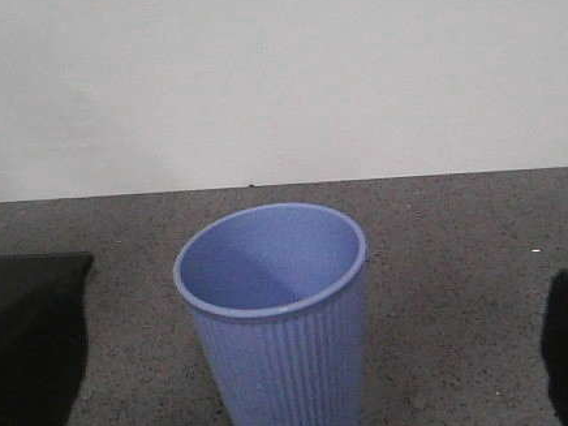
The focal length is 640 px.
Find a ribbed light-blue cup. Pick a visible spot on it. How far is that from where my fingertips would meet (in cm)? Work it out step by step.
Where the fingertips would meet: pixel (327, 317), depth ≈ 11.7 cm
Ribbed light-blue cup: pixel (271, 280), depth ≈ 31.4 cm
Ahead = object depth - fingertip depth = 31.4 - 11.7 = 19.7 cm
Right of the fingertips ≈ -2.6 cm
Down from the fingertips ≈ 3.5 cm
Straight-line distance = sqrt(ahead^2 + right^2 + down^2) = sqrt(19.7^2 + (-2.6)^2 + 3.5^2) = 20.2 cm
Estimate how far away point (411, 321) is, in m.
0.385
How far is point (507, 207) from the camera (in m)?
0.489
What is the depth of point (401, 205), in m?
0.511
